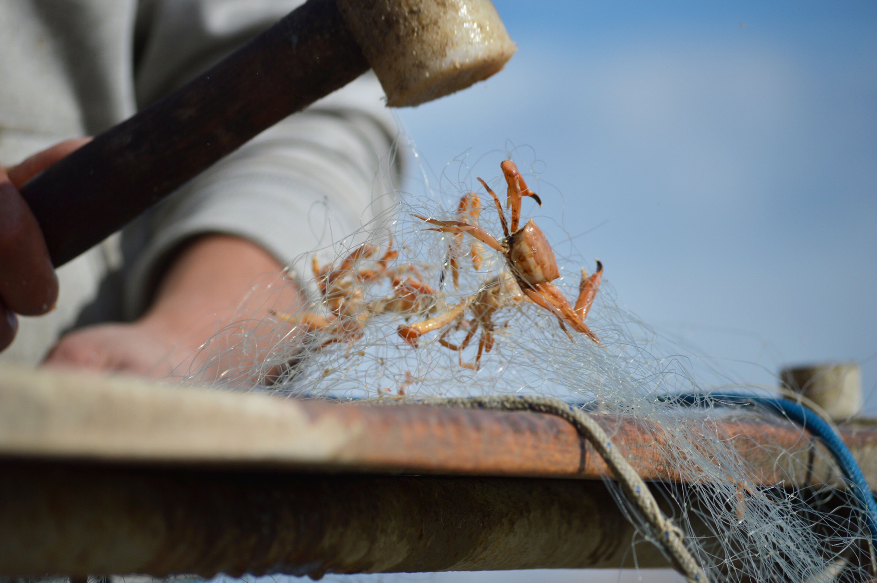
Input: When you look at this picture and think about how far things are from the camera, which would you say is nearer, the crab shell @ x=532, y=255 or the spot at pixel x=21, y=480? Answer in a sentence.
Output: Of the crab shell @ x=532, y=255 and the spot at pixel x=21, y=480, the camera is closer to the spot at pixel x=21, y=480.
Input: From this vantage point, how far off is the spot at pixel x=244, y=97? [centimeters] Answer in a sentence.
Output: Looking through the camera, the spot at pixel x=244, y=97 is about 39.8 cm away.
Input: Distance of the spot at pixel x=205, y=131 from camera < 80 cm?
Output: Yep
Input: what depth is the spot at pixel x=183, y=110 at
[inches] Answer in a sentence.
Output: The z-distance from the camera to the spot at pixel x=183, y=110 is 15.9 in.
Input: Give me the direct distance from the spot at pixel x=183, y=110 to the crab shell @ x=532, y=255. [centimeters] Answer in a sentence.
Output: Between the spot at pixel x=183, y=110 and the crab shell @ x=532, y=255, the distance is 19.3 cm.
